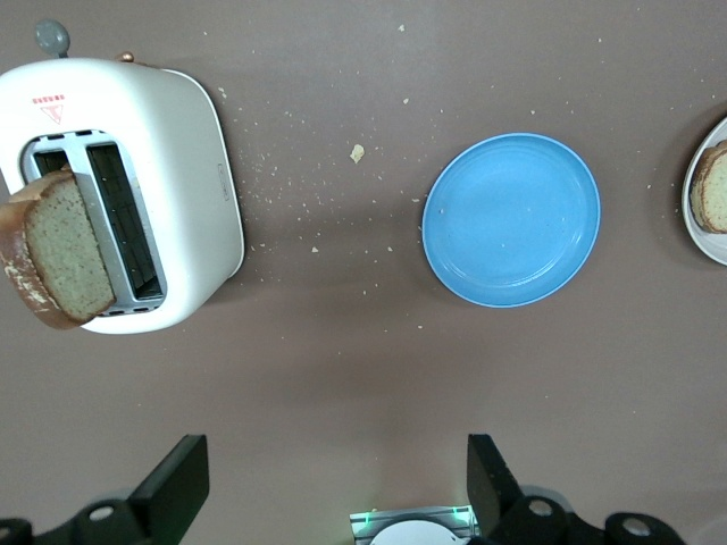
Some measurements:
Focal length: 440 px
estimated depth of the plate seen at (511, 221) (centimeters)	50.6
the plate seen at (511, 221) physical width (centimeters)	19.7
lens-to-toaster distance (centimeters)	32.7
